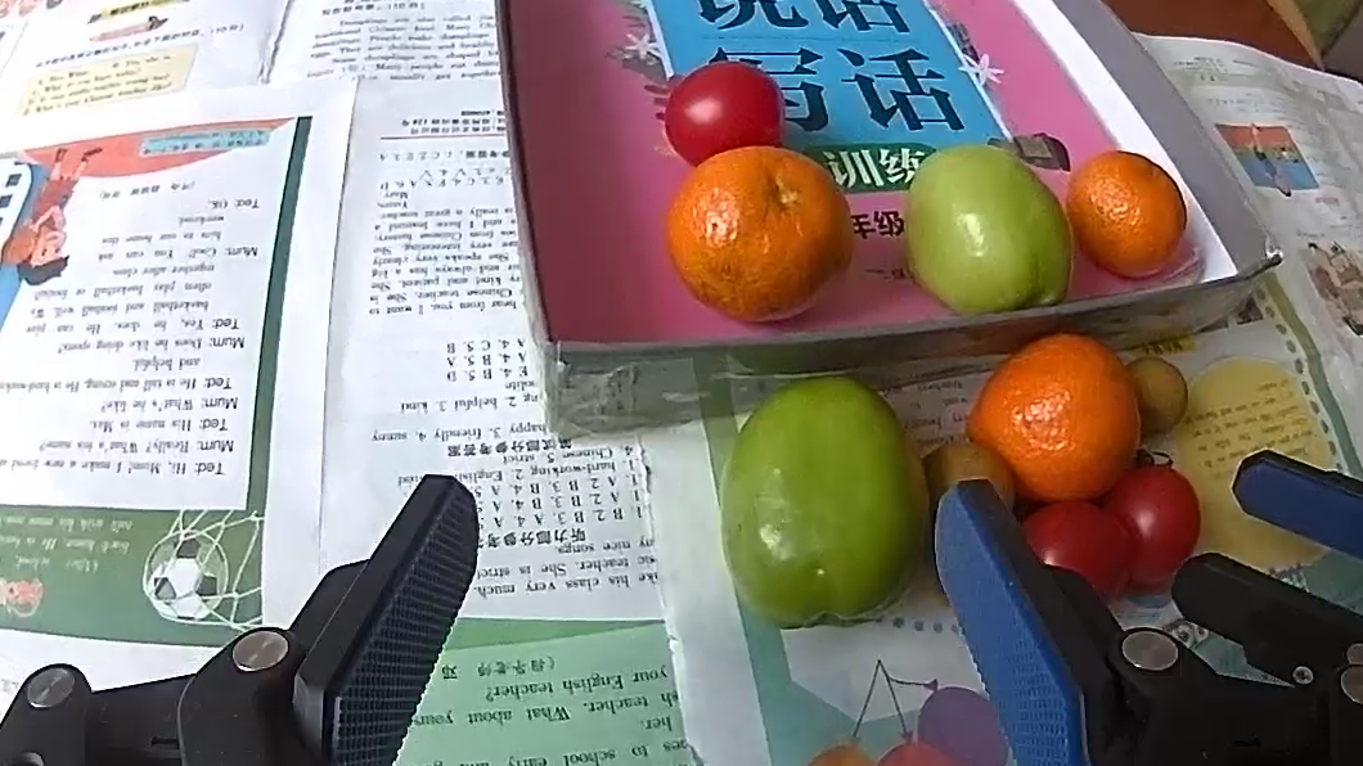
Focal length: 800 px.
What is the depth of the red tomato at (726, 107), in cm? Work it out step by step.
Physical size ≈ 3.2 cm
Edge pixels: (664, 122), (781, 95)
Size in the image = √((781 − 664)² + (122 − 95)²) = 120 px
Distance from the camera = focal length × physical size ÷ size in the image = 800 × 3.2 ÷ 120 = 21.3 cm
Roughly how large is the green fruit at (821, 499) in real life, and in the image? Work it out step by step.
Physical size ≈ 4.1 cm
Edge pixels: (720, 510), (926, 489)
Size in the image = √((926 − 720)² + (510 − 489)²) = 207 px
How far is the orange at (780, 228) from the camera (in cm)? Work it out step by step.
Physical size ≈ 4.1 cm
Edge pixels: (669, 248), (849, 217)
Size in the image = √((849 − 669)² + (248 − 217)²) = 183 px
Distance from the camera = focal length × physical size ÷ size in the image = 800 × 4.1 ÷ 183 = 17.9 cm
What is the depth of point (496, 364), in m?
0.186
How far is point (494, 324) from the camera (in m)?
0.192
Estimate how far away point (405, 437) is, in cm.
17.1
